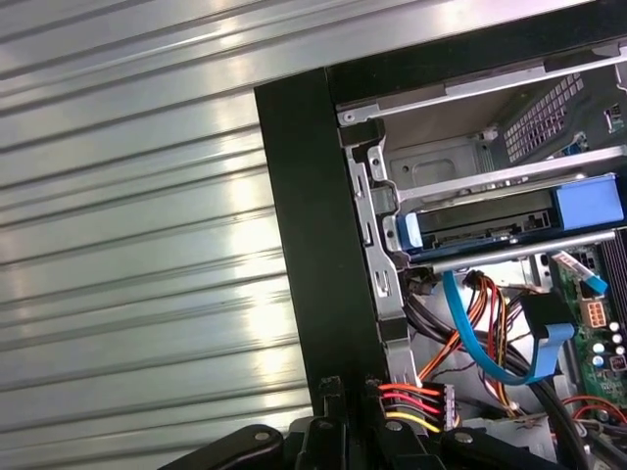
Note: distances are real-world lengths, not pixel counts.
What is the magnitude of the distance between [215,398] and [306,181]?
260 millimetres

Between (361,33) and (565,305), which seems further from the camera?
(361,33)

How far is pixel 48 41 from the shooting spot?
388 millimetres

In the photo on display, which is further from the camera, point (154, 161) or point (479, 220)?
point (154, 161)

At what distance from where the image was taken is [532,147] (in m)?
0.272

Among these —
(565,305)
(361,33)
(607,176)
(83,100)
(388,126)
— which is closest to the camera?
(565,305)

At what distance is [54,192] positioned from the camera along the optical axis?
382 millimetres

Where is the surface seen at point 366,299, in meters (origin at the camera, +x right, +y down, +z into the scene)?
(0.024, 0.026, 0.172)

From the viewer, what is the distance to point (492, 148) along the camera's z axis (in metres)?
0.332

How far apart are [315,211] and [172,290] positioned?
0.781ft

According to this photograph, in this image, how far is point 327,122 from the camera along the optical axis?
0.178 metres

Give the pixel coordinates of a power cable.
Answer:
(410, 401)

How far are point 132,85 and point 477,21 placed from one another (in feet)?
1.085

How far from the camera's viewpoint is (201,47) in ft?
1.221

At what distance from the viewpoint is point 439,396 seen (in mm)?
170

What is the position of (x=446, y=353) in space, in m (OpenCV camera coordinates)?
(0.089, 0.076, 0.258)

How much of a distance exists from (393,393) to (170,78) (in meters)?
0.351

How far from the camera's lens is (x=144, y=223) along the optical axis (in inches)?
14.60

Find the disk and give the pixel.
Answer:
(587, 200)
